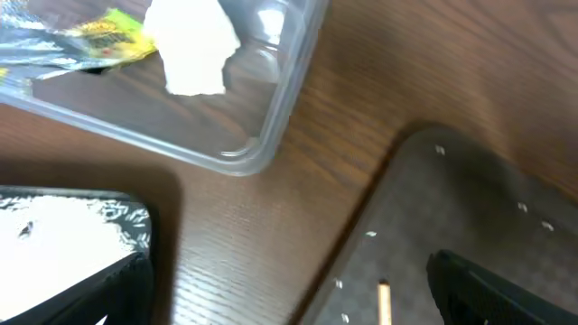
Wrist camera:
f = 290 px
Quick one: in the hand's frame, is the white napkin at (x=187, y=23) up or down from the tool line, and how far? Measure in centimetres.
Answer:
7.0 centimetres up.
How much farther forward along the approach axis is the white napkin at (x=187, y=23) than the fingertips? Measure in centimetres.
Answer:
Around 17.5 centimetres.
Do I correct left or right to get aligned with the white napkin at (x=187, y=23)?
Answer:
Left.
